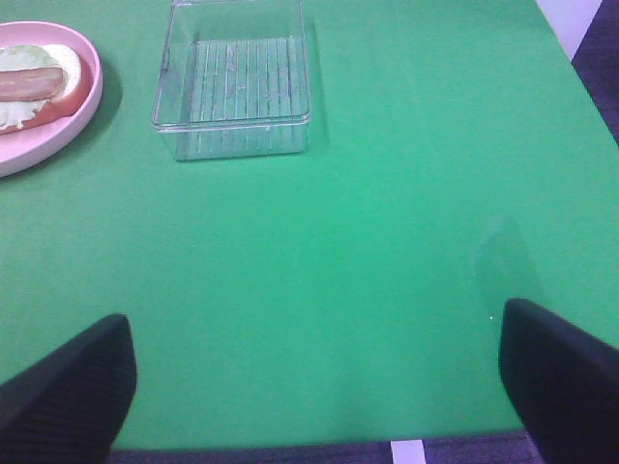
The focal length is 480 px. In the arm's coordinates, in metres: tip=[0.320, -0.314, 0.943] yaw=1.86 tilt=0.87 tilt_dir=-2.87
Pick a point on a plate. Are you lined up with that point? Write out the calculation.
Plate: at (24, 149)
Spot straight below the gripper: (293, 429)
Offset right in the picture ≈ -0.241 m
Offset up in the picture ≈ 0.235 m
Picture right, in the arm's axes = (cos(yaw), sin(yaw)) = (cos(1.86), sin(1.86)) = (-0.285, 0.958)
Picture up, in the arm's axes = (-sin(yaw), cos(yaw)) = (-0.958, -0.285)
Move = offset right × picture right + offset up × picture up = -0.241 × (-0.285, 0.958) + 0.235 × (-0.958, -0.285) = (-0.156, -0.298) m
New position = tip + move = (0.320, -0.314) + (-0.156, -0.298) = (0.164, -0.612) m
Distance to move = √((-0.156)² + (-0.298)²) = 0.336 m
Lined up (within 0.02 m)? 0.336 ≥ 0.02, so no
